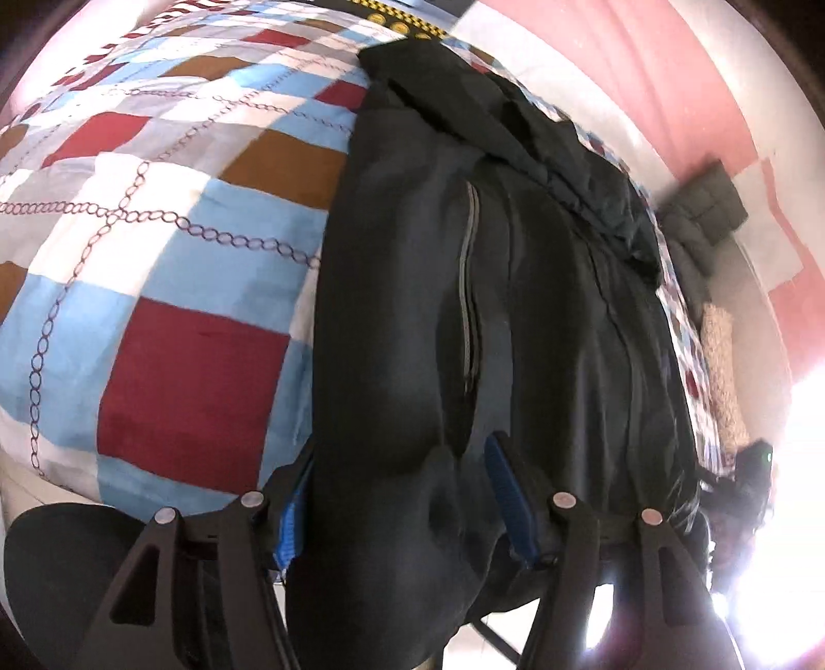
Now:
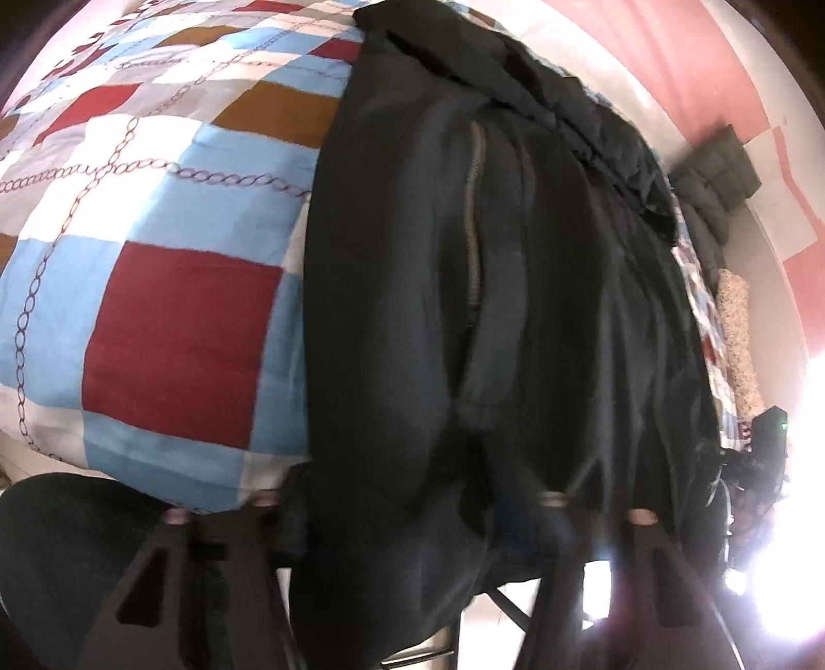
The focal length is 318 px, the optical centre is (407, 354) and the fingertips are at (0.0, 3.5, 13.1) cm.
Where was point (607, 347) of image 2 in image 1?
[584, 404]
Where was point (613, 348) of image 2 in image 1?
[590, 404]
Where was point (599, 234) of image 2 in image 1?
[582, 292]
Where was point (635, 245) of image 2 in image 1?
[616, 298]
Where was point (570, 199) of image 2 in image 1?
[555, 258]
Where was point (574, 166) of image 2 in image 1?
[560, 223]
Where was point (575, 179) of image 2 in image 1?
[561, 237]
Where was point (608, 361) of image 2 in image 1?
[584, 417]
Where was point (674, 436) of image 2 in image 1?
[647, 478]
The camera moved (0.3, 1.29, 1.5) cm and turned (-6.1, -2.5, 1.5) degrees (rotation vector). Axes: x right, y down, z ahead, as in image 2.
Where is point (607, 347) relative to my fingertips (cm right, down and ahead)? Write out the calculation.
Same point in image 1: (584, 404)
Lens distortion: too large to triangulate
Estimated depth ≈ 13.9 cm
Right of the camera ≈ 10.2 cm
Down from the camera ≈ -0.4 cm
From the fingertips = (right, down, depth) - fingertips = (10.2, -0.4, 13.9) - (0.0, 3.5, 13.1) = (10.2, -3.9, 0.8) cm
Between the fingers? no
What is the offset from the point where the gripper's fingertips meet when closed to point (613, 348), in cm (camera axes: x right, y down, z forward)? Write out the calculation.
Same point in image 1: (590, 404)
Lens distortion: too large to triangulate
Estimated depth ≈ 14.3 cm
Right of the camera ≈ 10.9 cm
Down from the camera ≈ -0.3 cm
From the fingertips = (right, down, depth) - fingertips = (10.9, -0.3, 14.3) - (0.0, 3.5, 13.1) = (10.9, -3.8, 1.2) cm
Between the fingers? no
